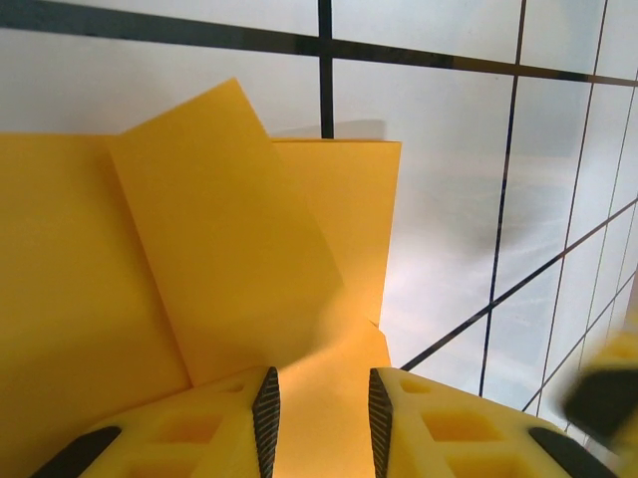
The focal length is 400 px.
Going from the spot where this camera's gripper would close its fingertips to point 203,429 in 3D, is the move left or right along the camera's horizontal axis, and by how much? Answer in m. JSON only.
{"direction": "left", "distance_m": 0.021}

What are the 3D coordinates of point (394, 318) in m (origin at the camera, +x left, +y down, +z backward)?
(-0.025, 0.025, -0.127)

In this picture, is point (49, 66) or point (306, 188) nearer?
point (49, 66)

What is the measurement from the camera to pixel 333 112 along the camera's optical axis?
91mm

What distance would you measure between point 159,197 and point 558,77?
190 millimetres

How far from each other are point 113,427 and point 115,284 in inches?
0.91

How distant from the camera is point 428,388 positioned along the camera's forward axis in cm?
7.7

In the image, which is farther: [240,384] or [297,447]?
[297,447]

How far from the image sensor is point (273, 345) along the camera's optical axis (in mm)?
89

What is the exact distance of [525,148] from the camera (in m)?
0.169

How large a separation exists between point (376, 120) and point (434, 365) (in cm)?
9.9

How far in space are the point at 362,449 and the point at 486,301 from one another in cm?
8.9

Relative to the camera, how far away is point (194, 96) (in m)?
0.069

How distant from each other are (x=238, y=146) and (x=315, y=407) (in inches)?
2.80

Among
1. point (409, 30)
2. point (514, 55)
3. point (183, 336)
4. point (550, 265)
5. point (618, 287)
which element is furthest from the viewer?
point (618, 287)

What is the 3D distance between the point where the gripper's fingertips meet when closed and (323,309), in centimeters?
1.8

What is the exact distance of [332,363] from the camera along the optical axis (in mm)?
105

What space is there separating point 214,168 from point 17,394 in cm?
4.7

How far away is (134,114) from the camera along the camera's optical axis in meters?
0.063

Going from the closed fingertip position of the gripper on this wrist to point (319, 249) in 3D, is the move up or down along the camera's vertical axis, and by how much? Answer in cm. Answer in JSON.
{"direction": "up", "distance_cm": 3.2}

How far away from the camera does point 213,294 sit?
7.7 centimetres

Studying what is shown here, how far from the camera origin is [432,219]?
13.0 centimetres

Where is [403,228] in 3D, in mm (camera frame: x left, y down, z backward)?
(-26, -4, -120)

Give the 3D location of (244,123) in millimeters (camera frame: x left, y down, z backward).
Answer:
(14, -22, -74)

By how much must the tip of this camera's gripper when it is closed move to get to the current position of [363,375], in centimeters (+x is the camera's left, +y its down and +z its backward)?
(-1.2, 0.5, -2.2)

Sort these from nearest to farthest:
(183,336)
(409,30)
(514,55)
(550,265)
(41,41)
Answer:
(41,41) < (183,336) < (409,30) < (514,55) < (550,265)
